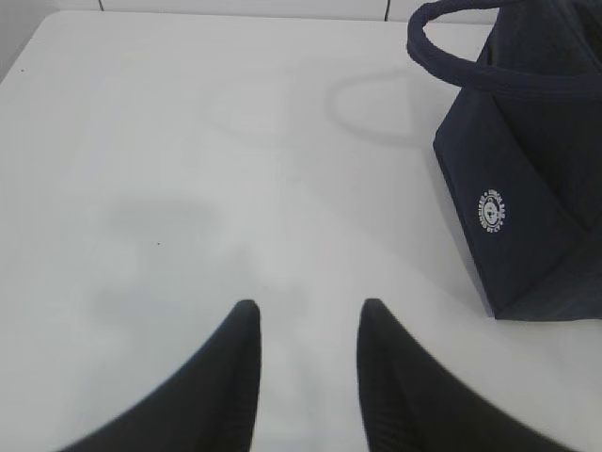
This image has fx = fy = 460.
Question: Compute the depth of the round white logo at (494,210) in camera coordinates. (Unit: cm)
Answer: 27.7 cm.

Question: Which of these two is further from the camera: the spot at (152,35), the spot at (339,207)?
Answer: The spot at (152,35).

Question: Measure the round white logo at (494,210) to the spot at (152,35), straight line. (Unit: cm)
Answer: 38.2 cm.

